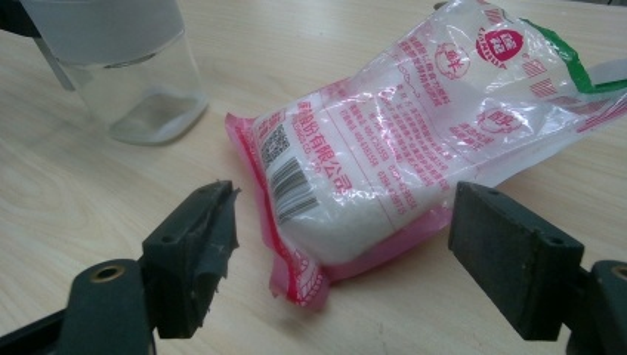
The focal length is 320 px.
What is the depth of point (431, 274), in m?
0.166
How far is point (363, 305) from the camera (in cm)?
15.7
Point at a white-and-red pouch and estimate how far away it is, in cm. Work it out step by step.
Location: (478, 96)
Endpoints: (262, 218), (554, 34)
Size in the image = √((554 − 262)² + (218 − 34)²) = 345 px
Real size ≈ 18.7 cm
Depth = focal length × real size ÷ size in the image = 320 × 18.7 ÷ 345 = 17.3 cm
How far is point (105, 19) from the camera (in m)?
0.181
